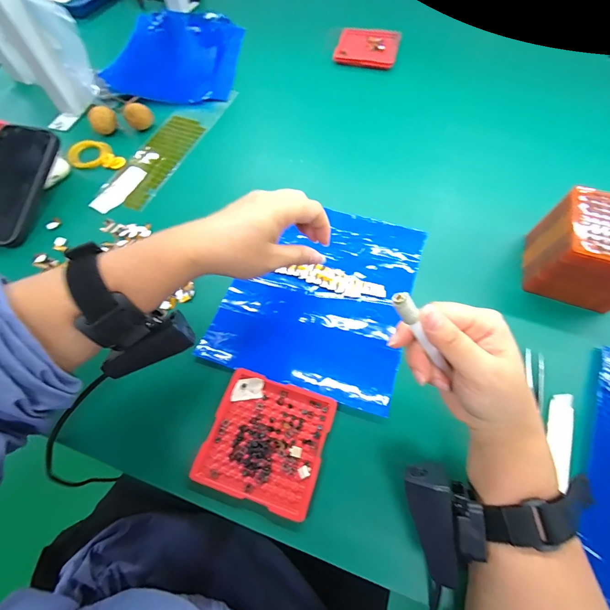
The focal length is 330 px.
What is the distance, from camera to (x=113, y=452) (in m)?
0.280

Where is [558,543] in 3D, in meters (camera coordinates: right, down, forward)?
(0.153, 0.144, 0.197)

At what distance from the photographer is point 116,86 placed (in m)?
0.503

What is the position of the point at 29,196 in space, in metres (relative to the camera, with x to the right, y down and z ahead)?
(-0.337, -0.132, 0.397)

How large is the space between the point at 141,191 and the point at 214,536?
1.370ft

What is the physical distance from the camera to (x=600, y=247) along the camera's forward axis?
290 mm

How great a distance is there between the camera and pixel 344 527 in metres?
0.270

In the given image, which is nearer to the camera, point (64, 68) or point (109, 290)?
point (109, 290)

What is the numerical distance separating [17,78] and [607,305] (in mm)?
886

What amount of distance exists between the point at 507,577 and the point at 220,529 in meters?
0.248

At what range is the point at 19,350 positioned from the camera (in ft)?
0.624

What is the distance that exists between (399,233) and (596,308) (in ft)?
0.718

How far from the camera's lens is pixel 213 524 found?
32.3cm

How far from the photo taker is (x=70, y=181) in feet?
1.448

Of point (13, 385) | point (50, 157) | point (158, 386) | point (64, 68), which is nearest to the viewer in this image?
point (13, 385)

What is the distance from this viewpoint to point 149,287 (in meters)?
0.227

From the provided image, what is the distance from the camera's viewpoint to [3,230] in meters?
0.379

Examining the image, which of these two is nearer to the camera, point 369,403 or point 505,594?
point 505,594

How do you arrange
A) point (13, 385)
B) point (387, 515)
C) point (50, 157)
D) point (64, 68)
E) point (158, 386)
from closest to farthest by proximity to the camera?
point (13, 385) < point (387, 515) < point (158, 386) < point (50, 157) < point (64, 68)

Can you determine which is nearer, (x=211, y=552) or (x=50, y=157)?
(x=211, y=552)

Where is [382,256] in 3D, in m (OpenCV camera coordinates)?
(0.091, -0.056, 0.381)

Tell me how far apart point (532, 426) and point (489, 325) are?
70mm
